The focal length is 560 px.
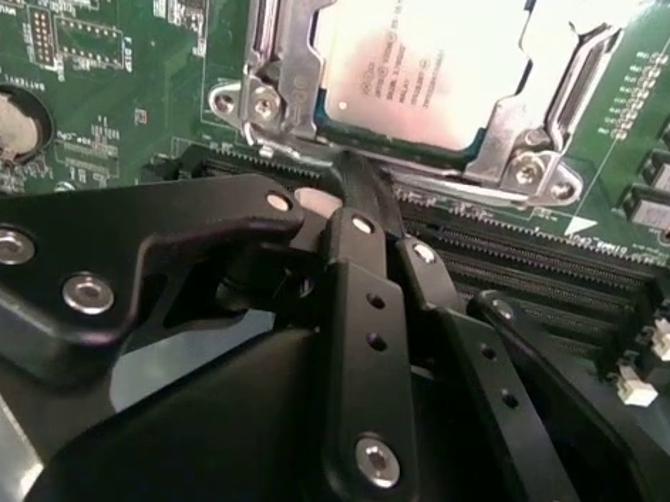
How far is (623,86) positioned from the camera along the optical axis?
0.133 metres

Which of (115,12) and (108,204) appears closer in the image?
(108,204)

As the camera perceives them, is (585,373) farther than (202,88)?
No

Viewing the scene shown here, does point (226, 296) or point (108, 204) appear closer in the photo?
point (108, 204)

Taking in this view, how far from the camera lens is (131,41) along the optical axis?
0.487 ft

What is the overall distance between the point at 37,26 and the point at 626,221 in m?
0.172

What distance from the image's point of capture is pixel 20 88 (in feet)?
0.537

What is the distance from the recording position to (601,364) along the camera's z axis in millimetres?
179

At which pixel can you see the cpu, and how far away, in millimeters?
(427,54), 129 millimeters

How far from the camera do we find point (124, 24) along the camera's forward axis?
0.479 feet

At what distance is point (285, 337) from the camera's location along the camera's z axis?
0.087 m

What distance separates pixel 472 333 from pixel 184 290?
0.051 meters

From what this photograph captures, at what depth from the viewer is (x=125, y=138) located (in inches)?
6.62

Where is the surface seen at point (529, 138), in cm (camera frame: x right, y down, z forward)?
(4.8, -2.8, 13.9)

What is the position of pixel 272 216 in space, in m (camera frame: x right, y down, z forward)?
(-0.012, -0.006, 0.105)

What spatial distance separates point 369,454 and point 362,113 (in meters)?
0.096

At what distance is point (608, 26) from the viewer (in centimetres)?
12.2

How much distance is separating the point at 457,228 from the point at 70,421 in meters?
0.121
